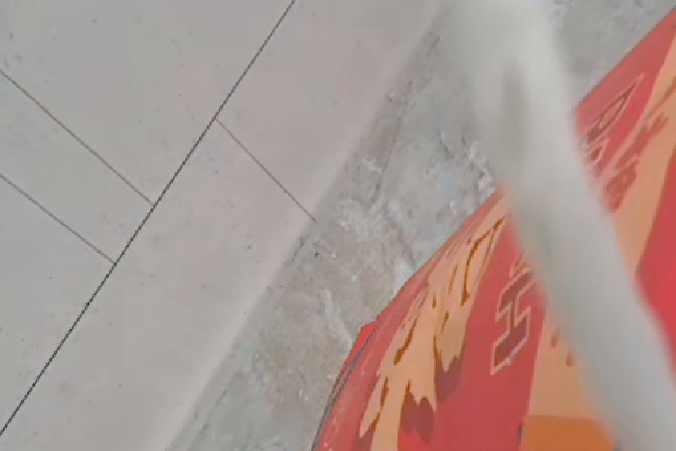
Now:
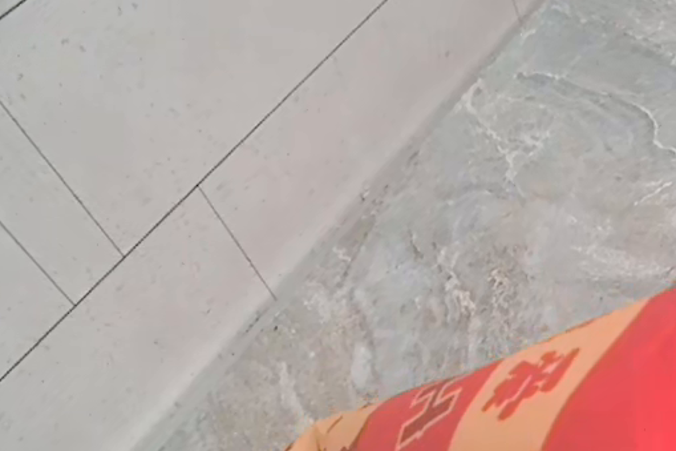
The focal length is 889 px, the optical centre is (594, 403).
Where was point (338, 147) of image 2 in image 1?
[355, 49]
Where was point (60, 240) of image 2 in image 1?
[88, 199]
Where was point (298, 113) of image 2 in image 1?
[307, 21]
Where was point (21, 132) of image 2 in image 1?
[25, 95]
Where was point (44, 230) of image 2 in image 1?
[70, 193]
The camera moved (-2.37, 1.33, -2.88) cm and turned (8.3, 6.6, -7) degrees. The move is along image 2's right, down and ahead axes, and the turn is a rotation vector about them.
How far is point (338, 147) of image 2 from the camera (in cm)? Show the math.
Match in image 1: (355, 49)
Lens distortion: small, but non-square pixels can throw off triangulation
Estimated depth: about 62.3 cm
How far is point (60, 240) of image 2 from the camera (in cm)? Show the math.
Match in image 1: (88, 199)
Lens distortion: small, but non-square pixels can throw off triangulation
Estimated depth: about 48.2 cm
